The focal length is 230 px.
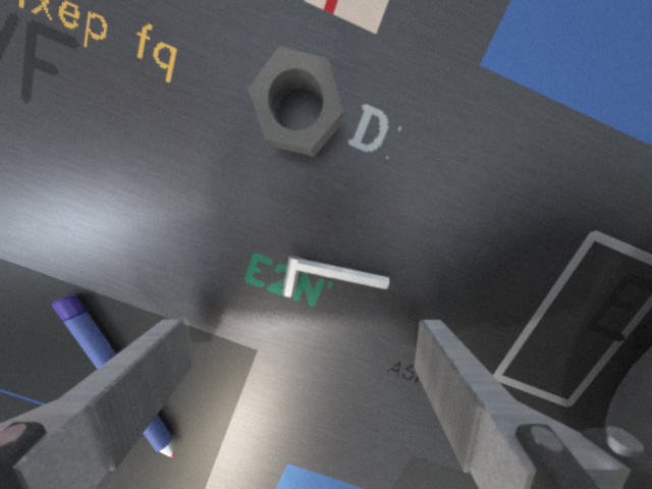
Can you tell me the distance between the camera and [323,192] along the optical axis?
88 mm

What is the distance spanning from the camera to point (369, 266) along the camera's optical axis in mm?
94

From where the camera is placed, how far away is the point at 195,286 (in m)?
0.098

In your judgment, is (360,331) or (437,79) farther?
(360,331)

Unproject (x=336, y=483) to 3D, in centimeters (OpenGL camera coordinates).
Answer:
(0.6, -12.9, -12.2)

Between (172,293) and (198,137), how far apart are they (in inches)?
2.62

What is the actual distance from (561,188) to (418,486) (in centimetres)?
15.9

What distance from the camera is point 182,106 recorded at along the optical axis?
82 mm

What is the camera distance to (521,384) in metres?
0.105

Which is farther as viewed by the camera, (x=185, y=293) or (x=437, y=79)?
(x=185, y=293)

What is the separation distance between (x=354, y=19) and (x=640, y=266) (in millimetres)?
145

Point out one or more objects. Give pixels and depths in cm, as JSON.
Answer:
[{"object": "hex key", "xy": [328, 271], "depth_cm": 9.0}, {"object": "nut", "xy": [287, 79], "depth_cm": 7.2}, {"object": "pen", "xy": [103, 354], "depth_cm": 10.1}]

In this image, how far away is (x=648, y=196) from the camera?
85mm

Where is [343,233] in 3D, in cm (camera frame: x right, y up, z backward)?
(0.7, 0.4, -9.1)

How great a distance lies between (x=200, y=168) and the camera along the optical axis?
0.087 metres

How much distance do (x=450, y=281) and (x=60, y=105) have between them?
0.165 metres

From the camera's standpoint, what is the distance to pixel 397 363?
0.342 ft

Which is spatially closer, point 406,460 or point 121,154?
point 121,154
